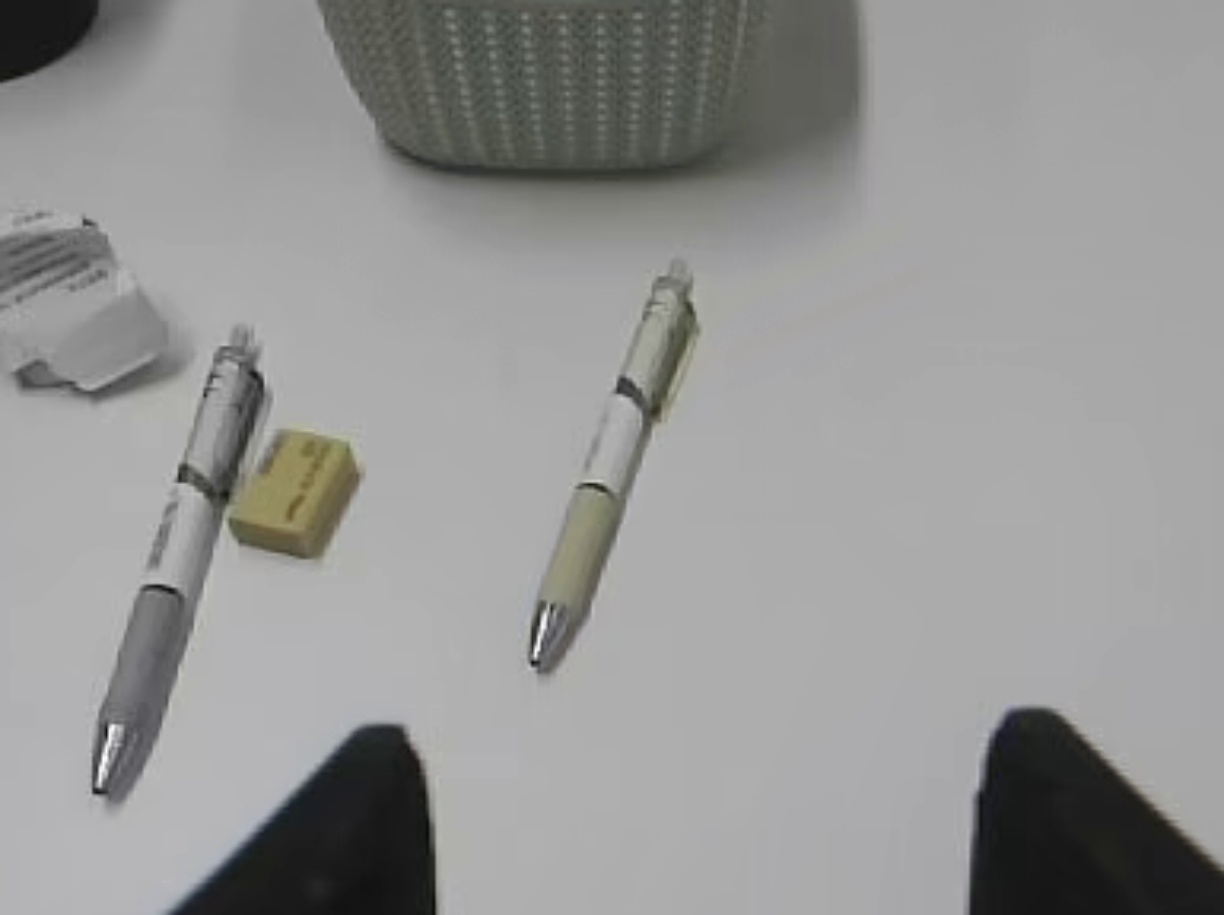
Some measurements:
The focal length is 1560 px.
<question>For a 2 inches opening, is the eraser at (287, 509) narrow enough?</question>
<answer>Yes.</answer>
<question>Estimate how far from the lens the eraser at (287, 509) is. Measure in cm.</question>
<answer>40.0 centimeters.</answer>
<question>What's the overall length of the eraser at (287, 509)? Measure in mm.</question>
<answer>33 millimeters.</answer>
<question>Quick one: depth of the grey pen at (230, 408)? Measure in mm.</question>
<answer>423 millimeters.</answer>
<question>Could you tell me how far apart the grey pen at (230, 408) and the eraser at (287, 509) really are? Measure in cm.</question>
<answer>4.2 centimeters.</answer>
